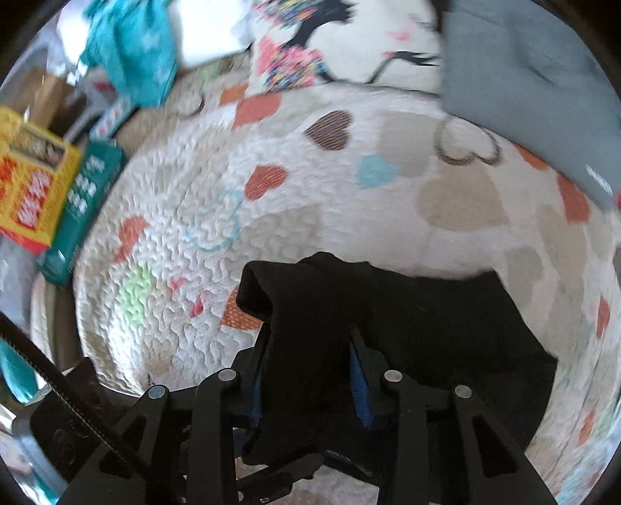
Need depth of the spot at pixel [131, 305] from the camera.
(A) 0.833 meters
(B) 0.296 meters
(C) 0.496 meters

B

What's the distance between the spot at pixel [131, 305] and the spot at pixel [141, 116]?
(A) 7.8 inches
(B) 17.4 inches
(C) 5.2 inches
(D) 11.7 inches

B

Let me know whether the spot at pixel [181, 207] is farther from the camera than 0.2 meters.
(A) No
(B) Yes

B

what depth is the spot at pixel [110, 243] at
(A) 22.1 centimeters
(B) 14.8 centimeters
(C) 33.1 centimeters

C

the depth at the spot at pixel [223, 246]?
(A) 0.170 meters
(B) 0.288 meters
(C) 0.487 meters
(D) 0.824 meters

B

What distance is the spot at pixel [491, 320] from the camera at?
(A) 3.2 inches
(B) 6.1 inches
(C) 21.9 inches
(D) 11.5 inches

B

